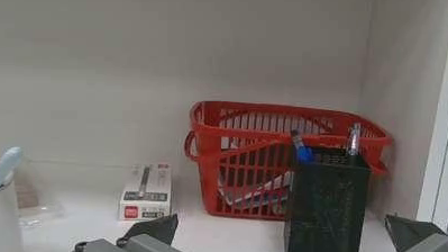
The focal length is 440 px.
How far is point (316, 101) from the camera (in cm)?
68.5
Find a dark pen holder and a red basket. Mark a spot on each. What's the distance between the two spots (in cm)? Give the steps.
Dark pen holder: at (329, 187), depth ≈ 42.2 cm
Red basket: at (245, 150), depth ≈ 49.3 cm
Offset across the image ≈ 8.9 cm
Depth offset = 49.3 - 42.2 = 7.1 cm
Straight-line distance = √(offset across the image² + depth offset²) = √(8.9² + 7.1²) = 11.4 cm
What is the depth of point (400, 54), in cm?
55.5
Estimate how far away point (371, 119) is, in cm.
63.5
